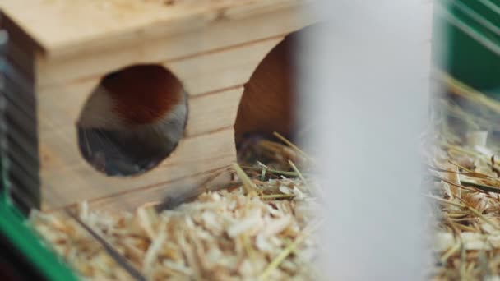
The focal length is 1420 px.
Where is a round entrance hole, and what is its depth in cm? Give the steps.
Position in the image: (270, 96)
Edge pixels: (244, 145), (294, 32)
Apparent span = √((294 − 244)² + (145 − 32)²) = 124 px
True span ≈ 5.3 cm
Distance = focal length × true span ÷ apparent span = 1420 × 5.3 ÷ 124 = 60.7 cm
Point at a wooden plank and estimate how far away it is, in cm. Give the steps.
Position in the image: (175, 65)
Edge pixels: (37, 75), (280, 39)
Apparent span = √((280 − 37)² + (75 − 39)²) = 246 px
True span ≈ 8.6 cm
Distance = focal length × true span ÷ apparent span = 1420 × 8.6 ÷ 246 = 49.6 cm
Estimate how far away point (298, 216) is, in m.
0.501
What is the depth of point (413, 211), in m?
0.489
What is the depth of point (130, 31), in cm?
47.4
